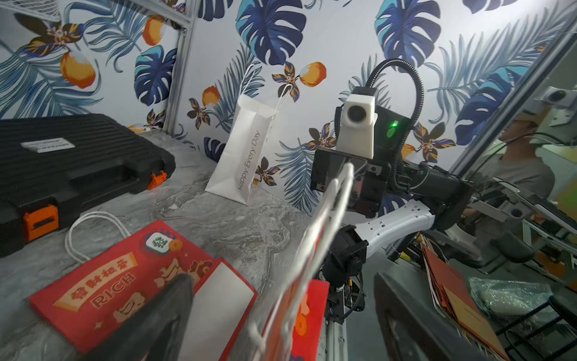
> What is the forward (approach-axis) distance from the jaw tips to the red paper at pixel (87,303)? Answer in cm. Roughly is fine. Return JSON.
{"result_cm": 12}
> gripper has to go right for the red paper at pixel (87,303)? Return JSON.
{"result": false}
